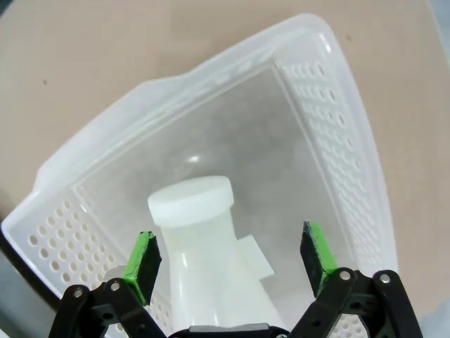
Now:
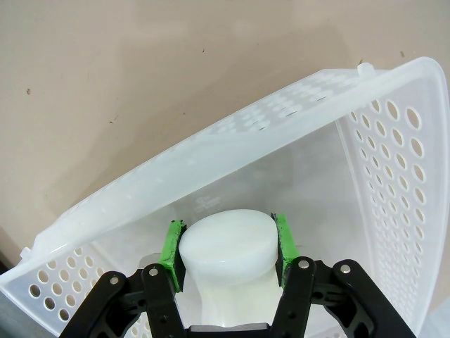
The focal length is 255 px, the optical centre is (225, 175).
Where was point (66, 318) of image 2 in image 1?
[56, 268]
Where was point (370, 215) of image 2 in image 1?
[335, 188]
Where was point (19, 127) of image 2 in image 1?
[34, 112]
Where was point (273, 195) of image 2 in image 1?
[236, 165]
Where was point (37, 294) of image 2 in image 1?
[34, 243]
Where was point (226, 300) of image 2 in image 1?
[188, 249]
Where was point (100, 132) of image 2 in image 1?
[97, 113]
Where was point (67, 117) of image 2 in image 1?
[72, 103]
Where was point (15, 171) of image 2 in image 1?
[29, 149]
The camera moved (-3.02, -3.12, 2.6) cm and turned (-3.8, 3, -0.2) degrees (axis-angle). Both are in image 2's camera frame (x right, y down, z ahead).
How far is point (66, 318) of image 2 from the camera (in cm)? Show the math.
Same point in image 1: (56, 268)
Lens distortion: too large to triangulate
Depth ~ 11.6 cm
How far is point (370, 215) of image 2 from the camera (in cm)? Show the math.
Same point in image 1: (335, 188)
Lens distortion: too large to triangulate
Depth ~ 16.3 cm
